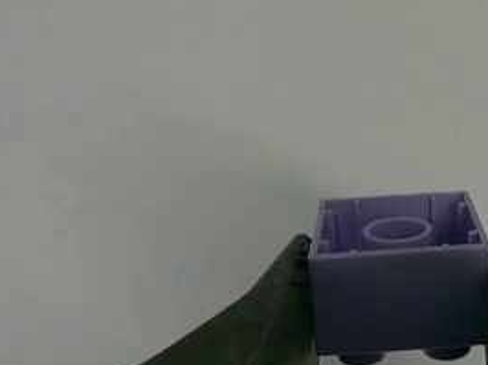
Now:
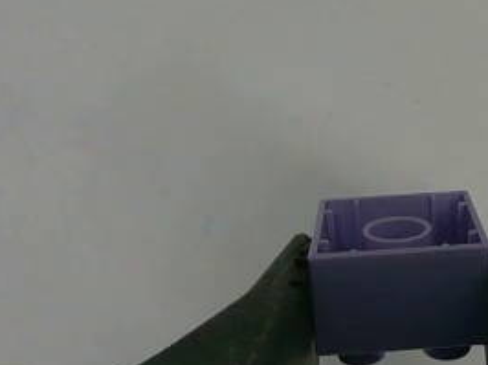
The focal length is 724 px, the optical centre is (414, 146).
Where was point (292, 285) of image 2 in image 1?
on the gripper
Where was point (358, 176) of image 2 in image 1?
hidden
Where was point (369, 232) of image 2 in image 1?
on the gripper
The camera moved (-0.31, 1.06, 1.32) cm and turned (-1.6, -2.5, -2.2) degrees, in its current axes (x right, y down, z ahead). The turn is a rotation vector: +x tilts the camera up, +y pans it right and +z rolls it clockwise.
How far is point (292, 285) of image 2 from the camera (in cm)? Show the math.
Same point in image 1: it moves with the camera, so can't triangulate
Depth ≈ 11.7 cm
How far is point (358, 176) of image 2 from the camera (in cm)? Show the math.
Same point in image 1: hidden, so can't triangulate
Depth ≈ 30.1 cm
